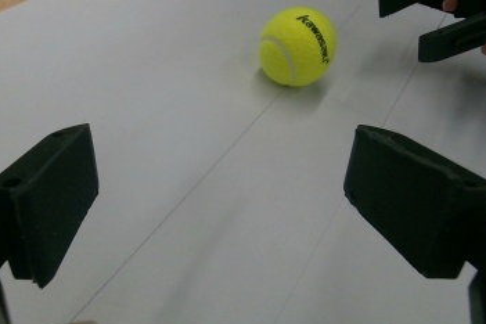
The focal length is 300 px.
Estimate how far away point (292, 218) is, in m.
0.212
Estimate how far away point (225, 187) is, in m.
0.222
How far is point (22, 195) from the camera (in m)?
0.066
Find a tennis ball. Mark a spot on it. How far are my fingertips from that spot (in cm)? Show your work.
Where the fingertips would meet: at (215, 153), depth ≈ 10.8 cm
Tennis ball: at (298, 36), depth ≈ 24.0 cm
Forward = object depth - fingertip depth = 24.0 - 10.8 = 13.2 cm
Right of the fingertips ≈ 7.2 cm
Down from the fingertips ≈ -9.9 cm
Distance = √(forward² + right² + down²) = √(13.2² + 7.2² + (-9.9)²) = 18.0 cm
